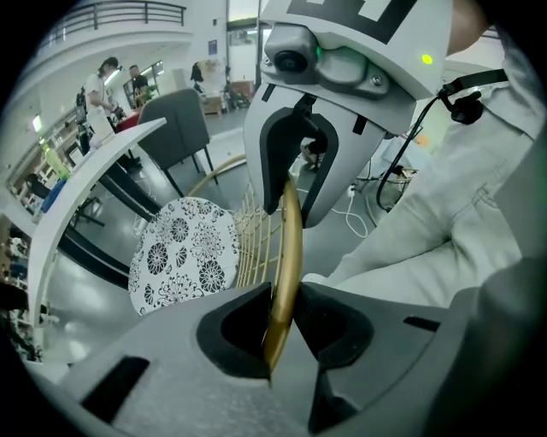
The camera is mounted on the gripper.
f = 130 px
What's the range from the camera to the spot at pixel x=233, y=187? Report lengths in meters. 1.189 m or so.
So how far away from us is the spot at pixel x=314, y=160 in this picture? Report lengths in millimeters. Estimated at 1269 mm.
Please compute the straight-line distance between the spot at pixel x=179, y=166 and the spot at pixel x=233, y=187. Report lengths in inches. Just about 35.1 in.
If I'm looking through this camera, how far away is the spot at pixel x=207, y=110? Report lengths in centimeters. Maybe 242.1 cm.
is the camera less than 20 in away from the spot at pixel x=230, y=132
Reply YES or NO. NO
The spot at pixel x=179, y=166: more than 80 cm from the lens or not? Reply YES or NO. YES
